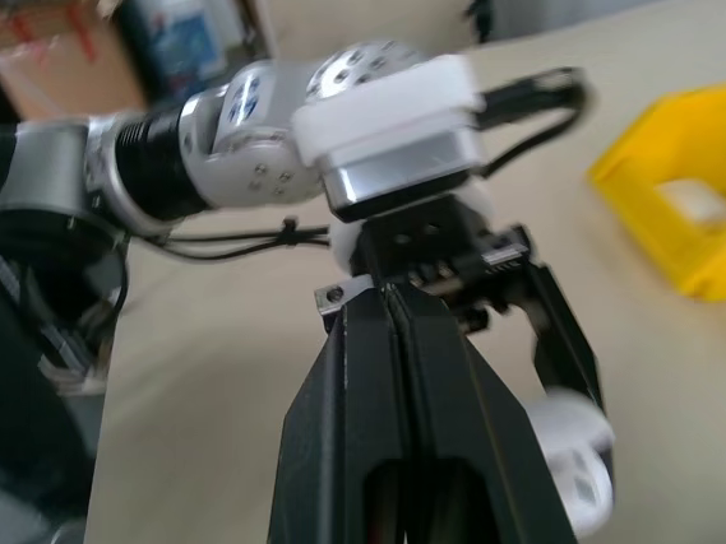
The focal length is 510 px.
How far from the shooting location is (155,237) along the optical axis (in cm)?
30.4

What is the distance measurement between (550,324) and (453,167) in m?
0.059

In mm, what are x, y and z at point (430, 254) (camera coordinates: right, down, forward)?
(21, -6, 157)

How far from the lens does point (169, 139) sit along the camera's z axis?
0.248m

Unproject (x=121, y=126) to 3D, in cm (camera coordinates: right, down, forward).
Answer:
(-12.8, -7.7, 26.4)

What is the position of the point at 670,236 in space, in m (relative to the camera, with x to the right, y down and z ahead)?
(0.184, -0.021, 0.299)

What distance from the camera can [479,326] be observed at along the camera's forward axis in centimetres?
18.2

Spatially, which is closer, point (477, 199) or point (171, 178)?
point (477, 199)

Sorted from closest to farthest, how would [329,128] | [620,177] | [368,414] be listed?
[368,414], [329,128], [620,177]

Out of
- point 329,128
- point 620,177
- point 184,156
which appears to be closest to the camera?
point 329,128

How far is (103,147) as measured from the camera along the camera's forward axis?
26.2 cm

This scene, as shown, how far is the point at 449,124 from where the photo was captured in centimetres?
13.2

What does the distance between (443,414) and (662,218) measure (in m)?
0.303

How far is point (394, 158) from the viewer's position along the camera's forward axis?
0.434ft

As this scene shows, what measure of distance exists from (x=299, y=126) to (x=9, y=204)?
207 millimetres

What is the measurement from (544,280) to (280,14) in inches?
37.14

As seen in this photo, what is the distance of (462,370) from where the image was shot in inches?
2.64

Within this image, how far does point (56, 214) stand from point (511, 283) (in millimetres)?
231

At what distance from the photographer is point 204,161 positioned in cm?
24.3

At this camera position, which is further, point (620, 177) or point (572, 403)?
point (620, 177)

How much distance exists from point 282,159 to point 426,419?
19.3cm

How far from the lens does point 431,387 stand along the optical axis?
64 mm

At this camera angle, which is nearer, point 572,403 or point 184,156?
point 572,403
